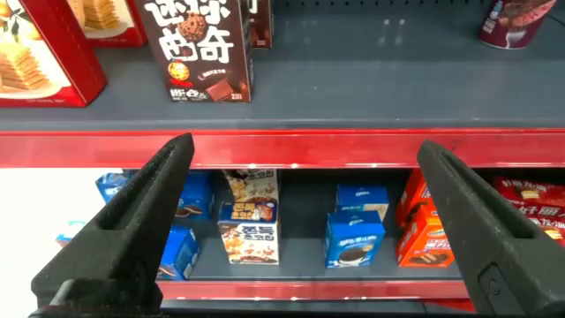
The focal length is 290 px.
point x=489, y=210 distance from lens: 8.6 centimetres
point x=457, y=85 depth from viewpoint: 33.4 centimetres
point x=42, y=121 depth (from camera): 29.3 centimetres
point x=79, y=37 depth: 29.4 centimetres
point x=234, y=156 camera range: 29.5 centimetres
point x=412, y=104 range from camera: 30.7 centimetres
point x=457, y=85 / point x=42, y=121 distance: 45.3 centimetres
